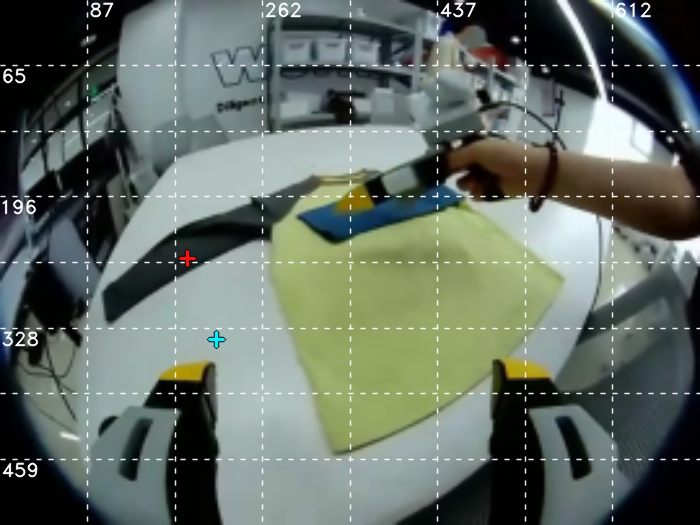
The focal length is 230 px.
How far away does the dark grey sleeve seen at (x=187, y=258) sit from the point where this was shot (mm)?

Around 256 millimeters

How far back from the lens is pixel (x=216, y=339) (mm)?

Around 181 millimeters

